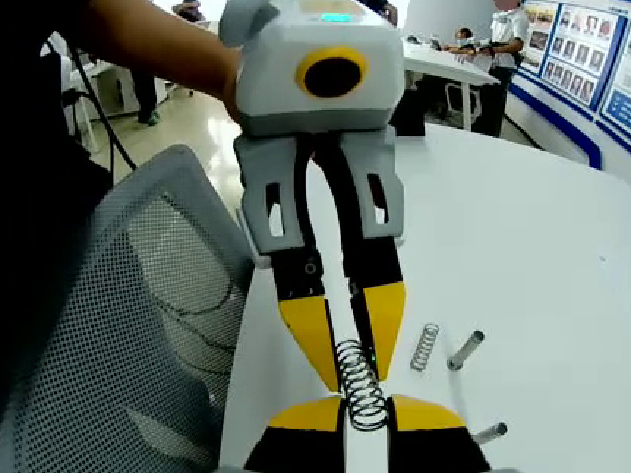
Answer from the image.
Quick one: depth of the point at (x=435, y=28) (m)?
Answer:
About 3.538 m.
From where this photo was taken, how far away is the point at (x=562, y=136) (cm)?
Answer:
About 231.2 cm.
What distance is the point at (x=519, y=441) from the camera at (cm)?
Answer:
About 19.8 cm.
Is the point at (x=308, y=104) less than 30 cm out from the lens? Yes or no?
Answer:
Yes.
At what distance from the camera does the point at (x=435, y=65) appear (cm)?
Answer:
About 179.4 cm.
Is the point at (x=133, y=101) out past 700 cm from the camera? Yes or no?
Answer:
No.
